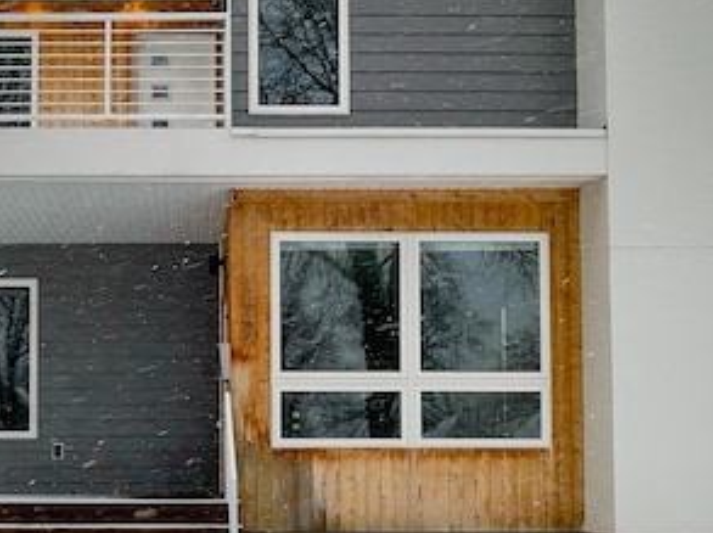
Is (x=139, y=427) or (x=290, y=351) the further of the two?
(x=139, y=427)

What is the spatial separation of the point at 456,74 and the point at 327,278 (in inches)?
81.8

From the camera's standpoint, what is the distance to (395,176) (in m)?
8.20

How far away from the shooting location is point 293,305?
8.34m

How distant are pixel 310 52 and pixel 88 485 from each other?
461 cm

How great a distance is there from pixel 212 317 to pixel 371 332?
2313mm

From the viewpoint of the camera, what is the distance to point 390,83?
28.7ft

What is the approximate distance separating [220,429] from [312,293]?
207 centimetres

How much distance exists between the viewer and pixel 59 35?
1046cm

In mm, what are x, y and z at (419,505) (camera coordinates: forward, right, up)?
(8238, 502, -1929)

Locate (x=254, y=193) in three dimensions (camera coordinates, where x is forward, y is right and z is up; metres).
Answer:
(8.41, -0.85, 0.61)

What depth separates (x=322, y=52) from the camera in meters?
8.76

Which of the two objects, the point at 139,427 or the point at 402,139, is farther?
the point at 139,427

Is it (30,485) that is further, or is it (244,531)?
(30,485)

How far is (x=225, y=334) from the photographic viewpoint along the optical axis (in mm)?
9235

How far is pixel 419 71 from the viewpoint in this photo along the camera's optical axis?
8.81 meters

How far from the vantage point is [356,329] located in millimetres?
8362

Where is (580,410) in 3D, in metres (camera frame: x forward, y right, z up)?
(8.52, 1.81, -1.18)

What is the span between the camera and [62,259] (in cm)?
994

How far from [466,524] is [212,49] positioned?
223 inches

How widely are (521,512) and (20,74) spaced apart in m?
6.80
